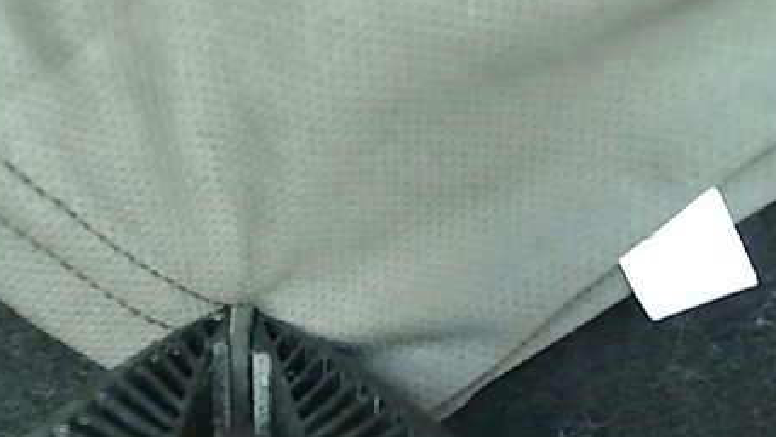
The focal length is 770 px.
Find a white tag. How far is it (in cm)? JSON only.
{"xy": [690, 257], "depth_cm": 14.5}
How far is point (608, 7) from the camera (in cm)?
13.0
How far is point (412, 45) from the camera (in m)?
0.132
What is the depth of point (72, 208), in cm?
14.1
